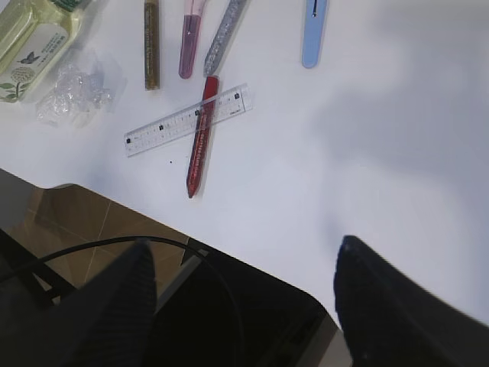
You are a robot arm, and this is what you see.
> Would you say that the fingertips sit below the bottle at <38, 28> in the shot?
Yes.
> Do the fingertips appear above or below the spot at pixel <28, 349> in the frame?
The fingertips appear above the spot at pixel <28, 349> in the frame.
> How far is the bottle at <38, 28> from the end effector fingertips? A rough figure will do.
The bottle at <38, 28> lies roughly 17 inches from the fingertips.
